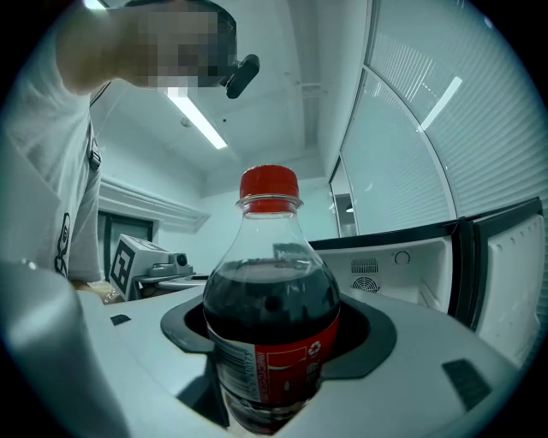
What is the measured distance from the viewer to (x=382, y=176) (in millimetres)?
752

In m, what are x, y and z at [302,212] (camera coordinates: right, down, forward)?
(0.492, -0.109, 2.258)

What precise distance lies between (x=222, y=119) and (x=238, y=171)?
3.872 ft

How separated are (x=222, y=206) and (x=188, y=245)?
3.736 feet

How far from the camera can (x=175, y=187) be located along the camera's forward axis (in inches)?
84.84

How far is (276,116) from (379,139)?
1813mm

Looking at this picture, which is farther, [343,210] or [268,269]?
[343,210]

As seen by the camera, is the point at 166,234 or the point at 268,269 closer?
the point at 268,269

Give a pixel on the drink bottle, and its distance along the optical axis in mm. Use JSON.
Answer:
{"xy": [272, 295], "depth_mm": 61}

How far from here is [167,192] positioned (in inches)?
78.13

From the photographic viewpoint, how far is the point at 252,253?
0.074 m

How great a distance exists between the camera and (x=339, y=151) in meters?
1.472

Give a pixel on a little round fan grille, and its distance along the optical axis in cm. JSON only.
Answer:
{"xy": [366, 285], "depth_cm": 34.1}

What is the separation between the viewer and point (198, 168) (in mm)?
2768

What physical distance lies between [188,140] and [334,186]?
110.84 inches

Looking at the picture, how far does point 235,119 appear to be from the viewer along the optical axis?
5.929ft

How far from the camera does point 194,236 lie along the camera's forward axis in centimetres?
268.6

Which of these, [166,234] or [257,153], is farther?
[257,153]

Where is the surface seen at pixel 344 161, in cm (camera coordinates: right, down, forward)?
(85.8, -70.9, 140.4)
